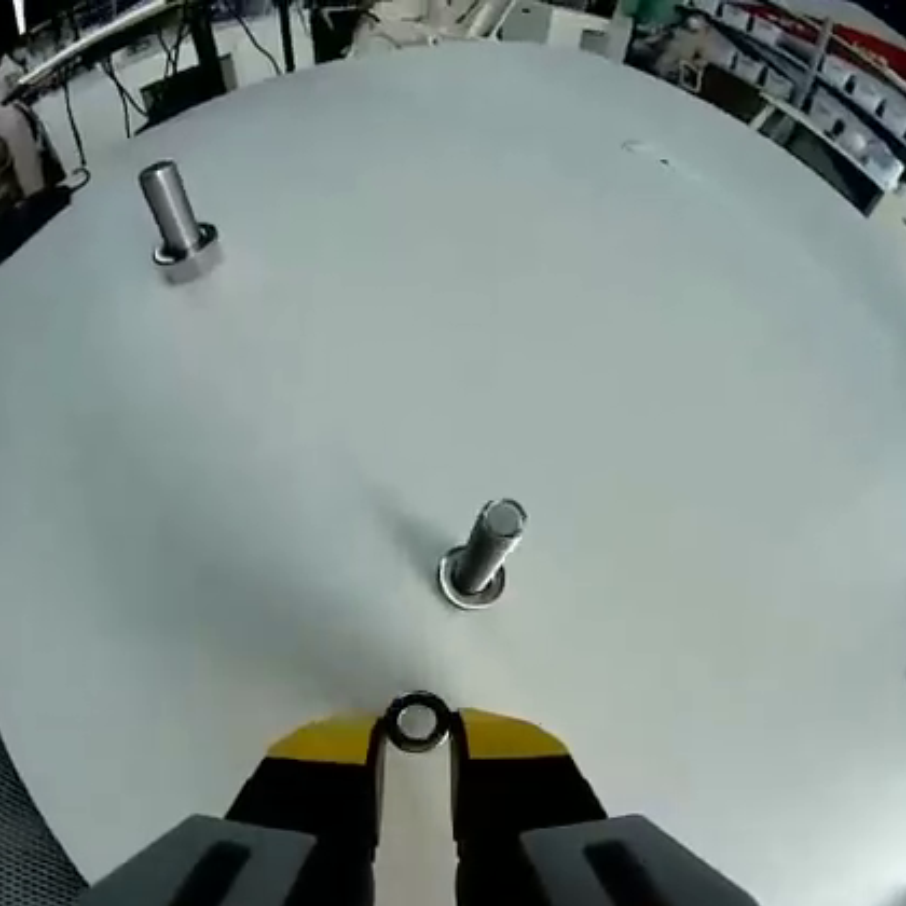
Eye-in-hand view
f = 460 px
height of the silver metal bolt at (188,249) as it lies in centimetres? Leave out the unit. 6.5
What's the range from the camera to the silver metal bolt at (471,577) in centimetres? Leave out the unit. 11.8
